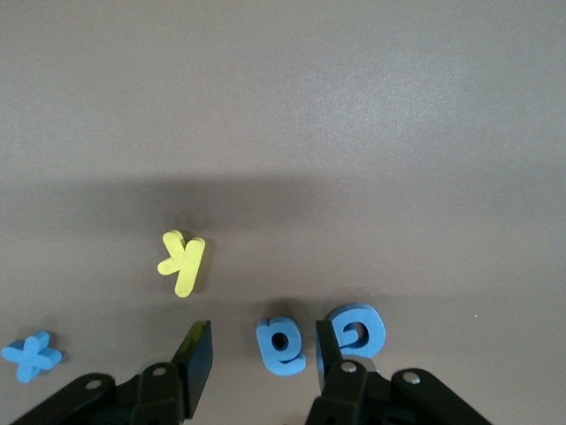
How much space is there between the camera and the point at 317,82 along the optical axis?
173 mm

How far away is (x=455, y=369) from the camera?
0.197 m

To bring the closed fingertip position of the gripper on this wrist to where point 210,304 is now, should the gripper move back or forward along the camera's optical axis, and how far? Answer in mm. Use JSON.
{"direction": "forward", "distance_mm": 30}

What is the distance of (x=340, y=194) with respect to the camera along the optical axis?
18.2 cm

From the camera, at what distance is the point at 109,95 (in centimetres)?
17.7

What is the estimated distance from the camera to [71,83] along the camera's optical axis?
0.176 m

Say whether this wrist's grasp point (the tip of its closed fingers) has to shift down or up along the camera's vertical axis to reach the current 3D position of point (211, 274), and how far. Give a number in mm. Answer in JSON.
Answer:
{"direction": "up", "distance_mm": 26}

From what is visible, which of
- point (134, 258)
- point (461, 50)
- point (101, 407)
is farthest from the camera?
point (134, 258)

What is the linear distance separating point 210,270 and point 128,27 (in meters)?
0.133

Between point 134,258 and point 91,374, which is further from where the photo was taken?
point 134,258

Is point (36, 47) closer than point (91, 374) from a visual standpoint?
No

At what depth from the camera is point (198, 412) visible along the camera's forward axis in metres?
0.205

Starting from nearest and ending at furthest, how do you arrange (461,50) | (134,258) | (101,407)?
(101,407), (461,50), (134,258)

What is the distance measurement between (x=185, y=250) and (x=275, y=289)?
0.177ft

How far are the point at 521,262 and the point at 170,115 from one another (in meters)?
0.205

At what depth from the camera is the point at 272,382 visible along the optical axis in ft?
0.661

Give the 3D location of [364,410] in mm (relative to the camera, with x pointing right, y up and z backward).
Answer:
(23, -57, -99)

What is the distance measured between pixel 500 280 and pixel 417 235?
0.054m

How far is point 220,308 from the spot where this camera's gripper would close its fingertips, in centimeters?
4.0

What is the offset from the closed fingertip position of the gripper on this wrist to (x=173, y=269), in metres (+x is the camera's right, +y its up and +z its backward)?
(-0.049, 0.030, -0.020)

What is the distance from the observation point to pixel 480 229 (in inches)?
7.23

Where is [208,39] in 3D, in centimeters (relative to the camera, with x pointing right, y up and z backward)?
(-3.9, 8.8, -17.1)

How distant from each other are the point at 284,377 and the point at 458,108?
177mm

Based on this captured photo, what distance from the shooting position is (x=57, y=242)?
0.190m

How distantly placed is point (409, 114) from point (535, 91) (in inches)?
2.53

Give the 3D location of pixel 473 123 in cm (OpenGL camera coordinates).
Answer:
(9.7, 4.7, -17.5)

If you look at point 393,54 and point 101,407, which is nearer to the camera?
point 101,407
